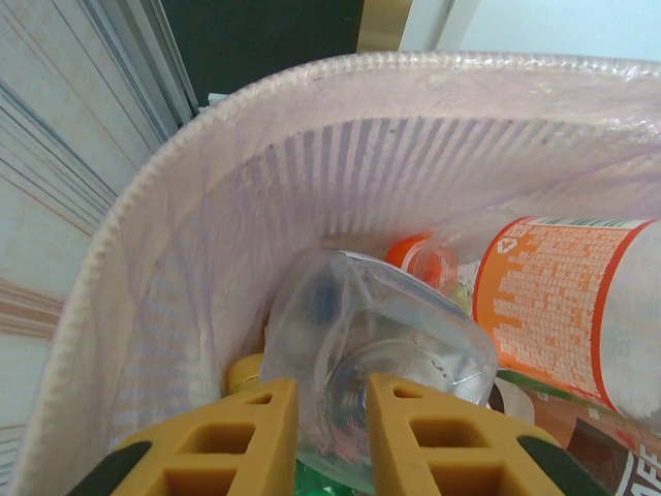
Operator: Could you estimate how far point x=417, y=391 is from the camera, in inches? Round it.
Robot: Approx. 3 inches.
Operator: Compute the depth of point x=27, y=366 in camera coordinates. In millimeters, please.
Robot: Approx. 269 millimeters.
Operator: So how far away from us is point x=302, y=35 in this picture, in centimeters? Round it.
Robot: Approx. 42 centimeters.
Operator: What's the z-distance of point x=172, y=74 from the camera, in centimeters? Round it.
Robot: Approx. 43 centimeters.
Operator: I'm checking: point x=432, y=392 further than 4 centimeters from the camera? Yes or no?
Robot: Yes.
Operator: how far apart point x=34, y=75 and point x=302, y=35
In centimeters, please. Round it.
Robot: Approx. 26 centimeters.
